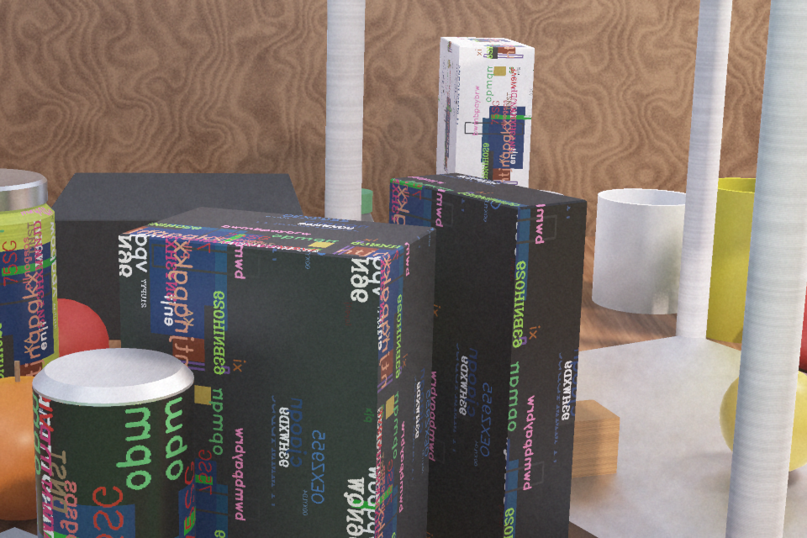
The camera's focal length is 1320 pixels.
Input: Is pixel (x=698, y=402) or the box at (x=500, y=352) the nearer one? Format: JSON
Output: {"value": "box at (x=500, y=352)"}
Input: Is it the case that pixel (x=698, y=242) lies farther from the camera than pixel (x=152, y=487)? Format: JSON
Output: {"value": true}
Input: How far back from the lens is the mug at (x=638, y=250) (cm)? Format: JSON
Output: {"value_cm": 106.2}
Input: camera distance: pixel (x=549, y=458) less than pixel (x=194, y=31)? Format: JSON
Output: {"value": true}
